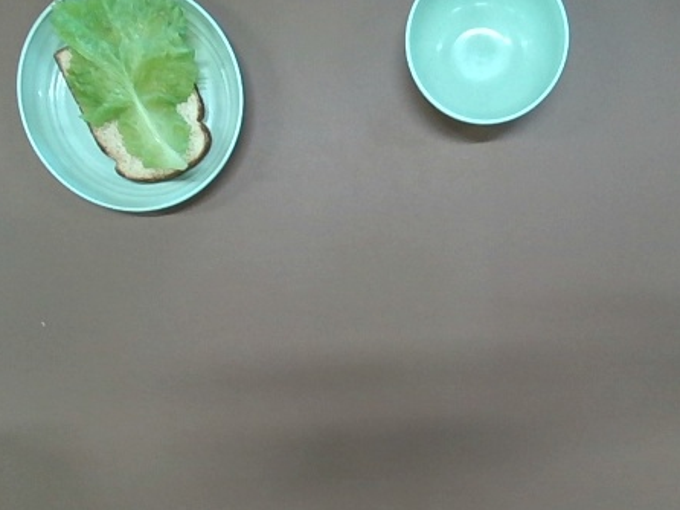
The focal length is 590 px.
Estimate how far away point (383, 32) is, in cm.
53.7
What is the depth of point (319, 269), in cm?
56.9
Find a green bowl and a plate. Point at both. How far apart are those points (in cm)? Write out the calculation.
Green bowl: pixel (488, 34), depth ≈ 52.5 cm
Plate: pixel (64, 144), depth ≈ 53.7 cm
Offset across the image ≈ 39.7 cm
Depth offset = 53.7 - 52.5 = 1.2 cm
Distance = √(offset across the image² + depth offset²) = √(39.7² + 1.2²) = 39.7 cm
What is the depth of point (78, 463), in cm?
59.9
